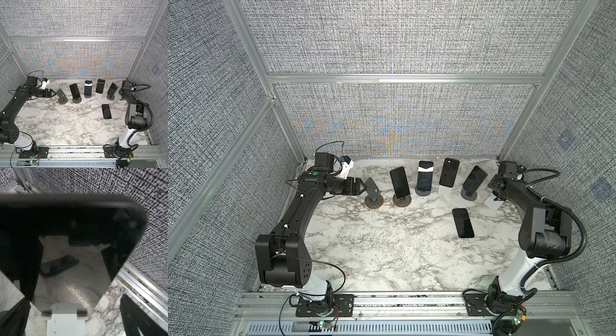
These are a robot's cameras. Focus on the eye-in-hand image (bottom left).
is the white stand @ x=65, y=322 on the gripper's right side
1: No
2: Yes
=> 1
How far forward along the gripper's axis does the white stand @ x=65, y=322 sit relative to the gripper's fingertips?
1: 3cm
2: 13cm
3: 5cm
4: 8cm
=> 1
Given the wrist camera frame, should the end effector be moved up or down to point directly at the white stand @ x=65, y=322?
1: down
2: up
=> 1
